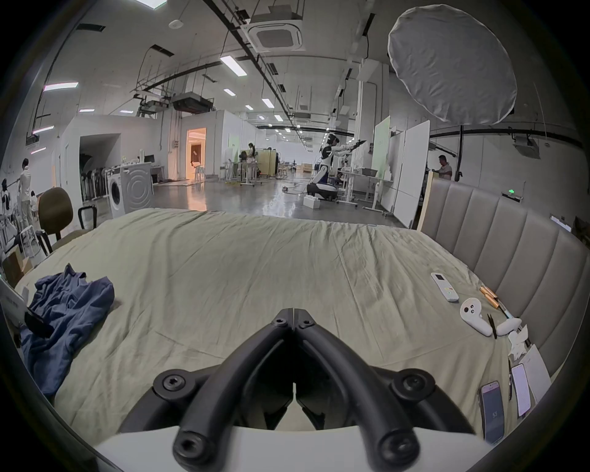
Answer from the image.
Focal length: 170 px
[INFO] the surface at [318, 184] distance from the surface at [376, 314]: 3.76 m.
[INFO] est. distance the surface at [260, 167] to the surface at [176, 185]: 3.36 m.
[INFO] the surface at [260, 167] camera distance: 6.69 m.
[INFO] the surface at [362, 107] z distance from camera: 4.49 m.
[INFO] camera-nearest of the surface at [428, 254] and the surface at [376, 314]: The surface at [376, 314].
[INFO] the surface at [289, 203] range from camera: 3.49 m.
